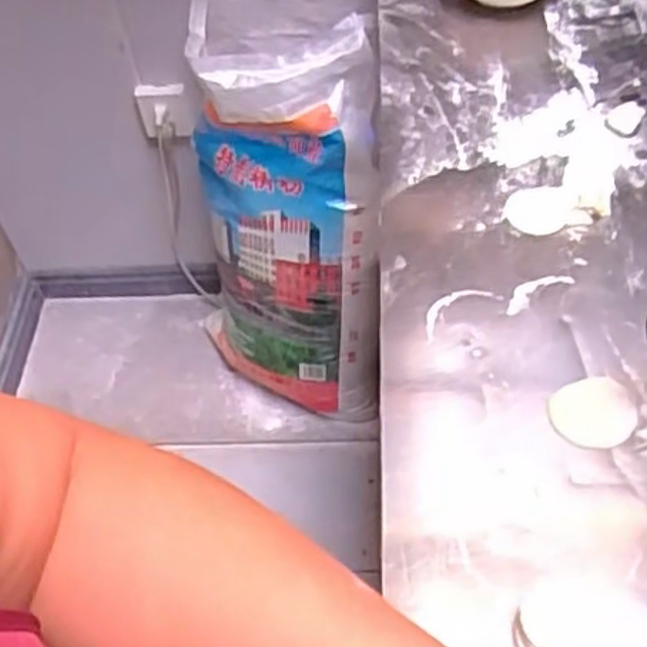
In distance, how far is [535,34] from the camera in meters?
1.08

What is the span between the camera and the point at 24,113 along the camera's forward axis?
1597mm

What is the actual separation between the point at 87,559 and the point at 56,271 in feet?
5.50

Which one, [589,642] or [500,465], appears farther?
[500,465]

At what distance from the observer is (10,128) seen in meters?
1.63

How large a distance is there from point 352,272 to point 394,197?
54.0 centimetres

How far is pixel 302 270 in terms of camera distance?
4.732 feet

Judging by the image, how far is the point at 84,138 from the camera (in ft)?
5.31

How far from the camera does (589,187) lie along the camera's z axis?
860mm

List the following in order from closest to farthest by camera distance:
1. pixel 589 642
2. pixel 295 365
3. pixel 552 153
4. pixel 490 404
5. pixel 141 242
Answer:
pixel 589 642 < pixel 490 404 < pixel 552 153 < pixel 295 365 < pixel 141 242

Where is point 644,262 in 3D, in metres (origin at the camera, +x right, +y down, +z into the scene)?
(0.315, -0.059, 0.804)

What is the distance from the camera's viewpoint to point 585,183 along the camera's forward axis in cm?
86.6

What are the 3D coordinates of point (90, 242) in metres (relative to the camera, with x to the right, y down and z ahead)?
(-0.490, -0.165, 1.820)

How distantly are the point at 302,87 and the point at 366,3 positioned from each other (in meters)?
0.22

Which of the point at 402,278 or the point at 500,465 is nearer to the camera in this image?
the point at 500,465

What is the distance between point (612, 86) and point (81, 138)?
1004 millimetres

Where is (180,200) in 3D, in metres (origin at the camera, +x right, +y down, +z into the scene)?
(-0.280, -0.239, 1.699)

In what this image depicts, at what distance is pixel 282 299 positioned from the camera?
4.946 feet

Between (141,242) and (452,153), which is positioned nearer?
(452,153)

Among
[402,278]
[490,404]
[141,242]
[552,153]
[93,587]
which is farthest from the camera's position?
[141,242]

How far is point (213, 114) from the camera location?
131.0 cm

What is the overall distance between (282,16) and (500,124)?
1.884 feet

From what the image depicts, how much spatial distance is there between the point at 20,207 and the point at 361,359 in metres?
0.78
